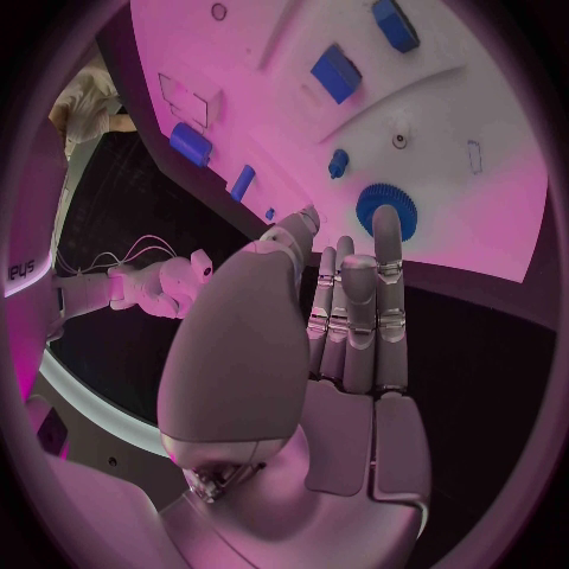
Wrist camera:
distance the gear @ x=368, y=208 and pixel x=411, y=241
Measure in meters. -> Around 0.068 m, point to point.
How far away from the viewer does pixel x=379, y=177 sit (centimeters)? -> Around 11.3 cm.
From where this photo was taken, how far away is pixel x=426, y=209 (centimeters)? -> Depth: 10.4 cm.
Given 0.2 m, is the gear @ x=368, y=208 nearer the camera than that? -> yep
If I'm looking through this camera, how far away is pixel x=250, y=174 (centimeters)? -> Its depth is about 17.2 cm.
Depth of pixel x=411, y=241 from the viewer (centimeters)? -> It's 14.8 cm away.
